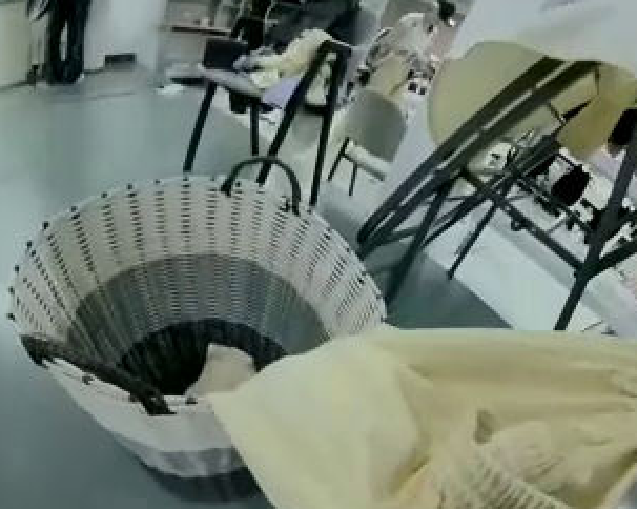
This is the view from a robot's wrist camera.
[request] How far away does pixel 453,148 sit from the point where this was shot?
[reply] The depth is 47.2cm.
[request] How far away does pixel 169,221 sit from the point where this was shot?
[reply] The depth is 52.2cm.
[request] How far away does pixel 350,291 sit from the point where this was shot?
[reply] The depth is 43.1cm.
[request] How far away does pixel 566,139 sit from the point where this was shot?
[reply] The depth is 55.2cm.
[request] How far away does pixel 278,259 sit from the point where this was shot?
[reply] The depth is 54.9cm.
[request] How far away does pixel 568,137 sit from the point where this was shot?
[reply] The depth is 54.6cm.
